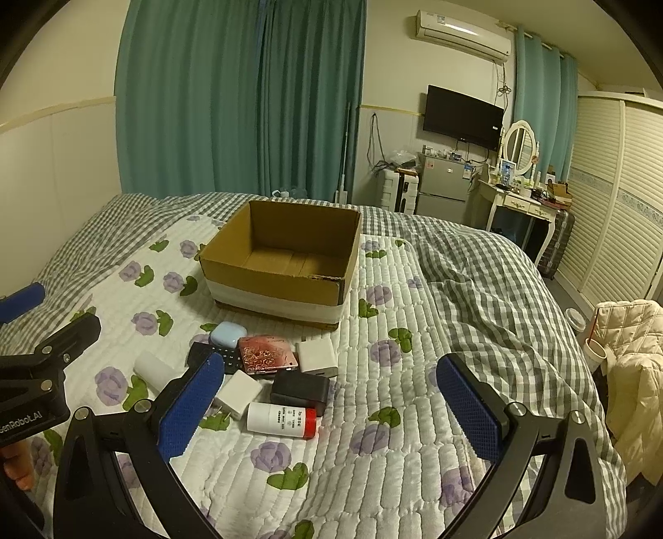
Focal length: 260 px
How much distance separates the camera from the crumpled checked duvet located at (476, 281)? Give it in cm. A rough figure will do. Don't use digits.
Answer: thirty-seven centimetres
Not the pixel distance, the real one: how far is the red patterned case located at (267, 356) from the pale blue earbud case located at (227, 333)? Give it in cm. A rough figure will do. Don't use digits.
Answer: seven centimetres
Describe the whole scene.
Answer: A bedroom is seen from a gripper held over a bed with a floral quilted cover and checked bedding. An open cardboard box sits on the bed behind a cluster of small items. Curtains, a wall-mounted television, a dressing table with a mirror and a louvred wardrobe are in the background.
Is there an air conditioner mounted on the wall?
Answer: Yes, an air conditioner is mounted high on the wall.
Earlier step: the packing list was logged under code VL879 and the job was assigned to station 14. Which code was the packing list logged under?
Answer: The packing list was logged under code VL879.
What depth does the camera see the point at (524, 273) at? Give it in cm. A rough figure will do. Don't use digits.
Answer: thirty-three centimetres
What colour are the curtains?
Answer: Teal green
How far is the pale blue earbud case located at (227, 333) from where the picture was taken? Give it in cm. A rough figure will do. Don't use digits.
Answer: thirty-four centimetres
